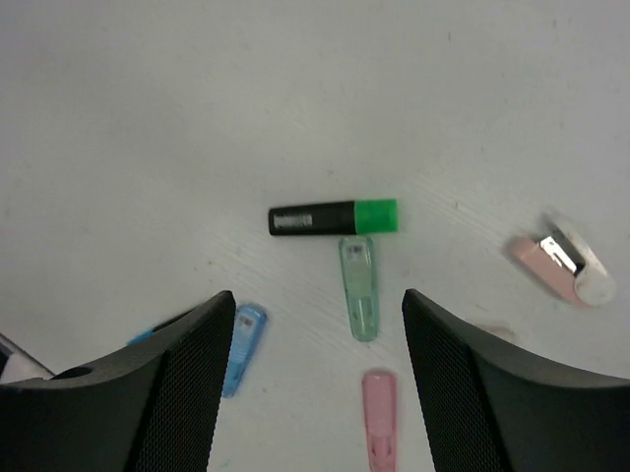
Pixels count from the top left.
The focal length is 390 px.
**Would the tool's pointing direction hit within 51 mm of the green highlighter near x=355, y=250? Write 1 for yes and 0 for no.**
0

**How far should you strafe to line up with the blue highlighter near x=250, y=320? Use millimeters.**
left 59 mm

**How far does the TCP still need to travel forward to reach the level of the blue highlighter near x=250, y=320? Use millimeters.**
approx. 76 mm

**Please estimate how far the green highlighter near x=355, y=250 lies ahead of the gripper tips along its pointing axis. Use millimeters.**
approx. 109 mm

